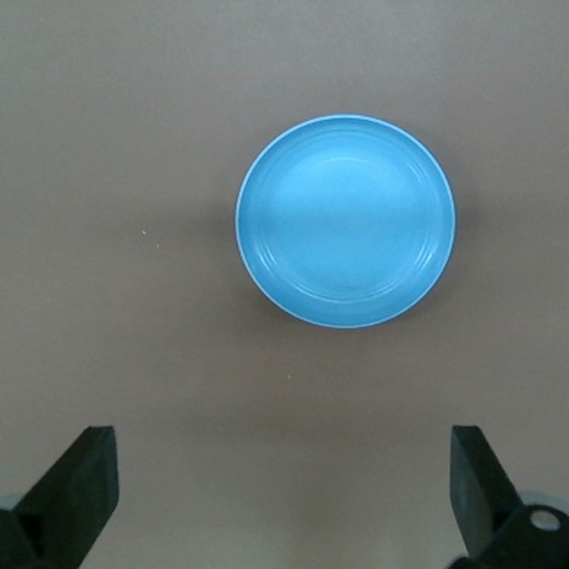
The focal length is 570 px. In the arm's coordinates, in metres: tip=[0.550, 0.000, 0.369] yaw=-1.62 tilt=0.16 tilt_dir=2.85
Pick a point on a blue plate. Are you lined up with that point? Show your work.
Blue plate: at (343, 207)
Where the gripper would land: (325, 194)
Gap right in the picture ≈ 0.017 m
Gap up in the picture ≈ -0.012 m
Picture right, in the arm's axes = (cos(yaw), sin(yaw)) = (cos(-1.62), sin(-1.62)) = (-0.049, -0.999)
Picture up, in the arm's axes = (-sin(yaw), cos(yaw)) = (0.999, -0.049)
Move = gap right × picture right + gap up × picture up = 0.017 × (-0.049, -0.999) + (-0.012) × (0.999, -0.049) = (-0.013, -0.016) m
New position = tip + move = (0.550, 0.000) + (-0.013, -0.016) = (0.537, -0.016) m
Length of the move = √((-0.013)² + (-0.016)²) = 0.021 m
Lined up (within 0.02 m)? 0.021 ≥ 0.02, so no
